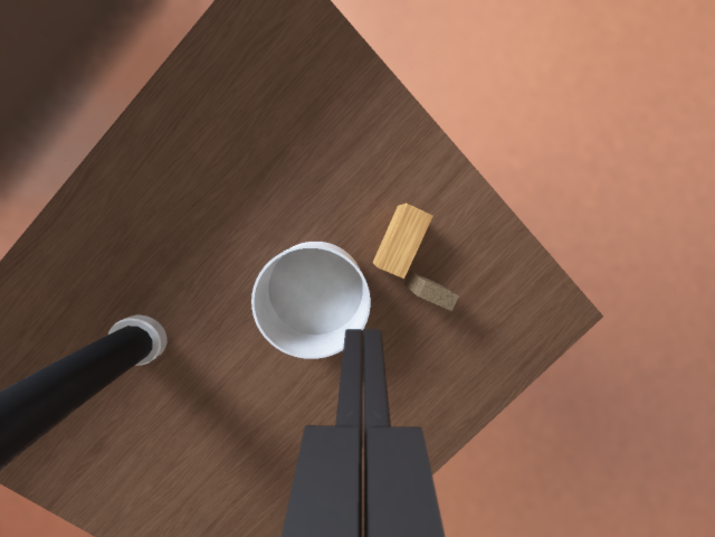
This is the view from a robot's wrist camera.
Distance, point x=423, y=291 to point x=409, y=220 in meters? 0.12 m
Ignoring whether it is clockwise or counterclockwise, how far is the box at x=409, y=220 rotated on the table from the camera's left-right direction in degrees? 67 deg
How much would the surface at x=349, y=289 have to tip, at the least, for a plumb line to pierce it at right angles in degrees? 0 deg
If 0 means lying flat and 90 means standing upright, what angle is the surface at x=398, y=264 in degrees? 0 deg
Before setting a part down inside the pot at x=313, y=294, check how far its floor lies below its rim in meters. 0.08 m
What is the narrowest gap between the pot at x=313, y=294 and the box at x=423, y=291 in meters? 0.08 m
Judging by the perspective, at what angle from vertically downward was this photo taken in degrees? 11 deg
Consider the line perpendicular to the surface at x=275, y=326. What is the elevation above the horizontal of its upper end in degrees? 0 deg
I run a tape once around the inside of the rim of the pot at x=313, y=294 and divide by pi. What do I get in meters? 0.17 m
